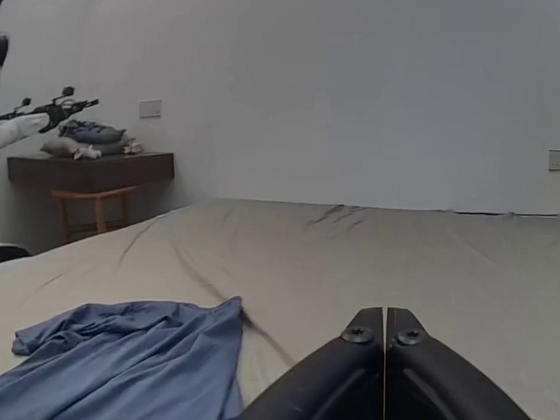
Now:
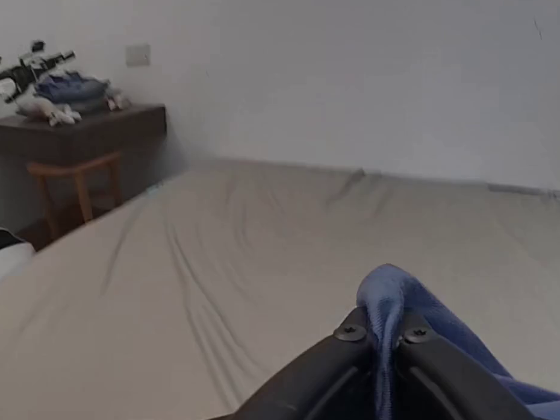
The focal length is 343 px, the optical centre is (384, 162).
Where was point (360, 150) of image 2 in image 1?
[340, 186]
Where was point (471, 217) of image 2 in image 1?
[432, 231]
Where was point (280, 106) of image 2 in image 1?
[271, 151]
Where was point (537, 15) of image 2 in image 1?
[485, 58]
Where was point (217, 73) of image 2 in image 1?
[217, 124]
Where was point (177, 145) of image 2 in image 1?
[183, 186]
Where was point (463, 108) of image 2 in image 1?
[427, 144]
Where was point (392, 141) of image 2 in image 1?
[367, 177]
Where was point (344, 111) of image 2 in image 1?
[325, 153]
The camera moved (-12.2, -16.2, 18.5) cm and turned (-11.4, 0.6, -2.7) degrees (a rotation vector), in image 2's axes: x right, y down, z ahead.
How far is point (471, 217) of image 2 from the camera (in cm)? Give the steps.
In image 1: (432, 231)
Lens distortion: small
Without the rotation = (432, 231) rotated by (11.4, -0.6, 2.7) degrees = (426, 164)
Disparity in y = 164 - 217 = -53 px
Pixels from centre = 164 - 162 = 2 px
Depth = (focal length × move down - pixels from centre × move ahead) / disparity = (343 × (-16.2) - 2 × 18.5) / (-53) = (-5556.6 - 37) / (-53) = -5593.6 / (-53) = 105.5 cm
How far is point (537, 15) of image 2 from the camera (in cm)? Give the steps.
In image 1: (485, 58)
Lens distortion: too large to triangulate
Depth by eye ≈ 117.2 cm
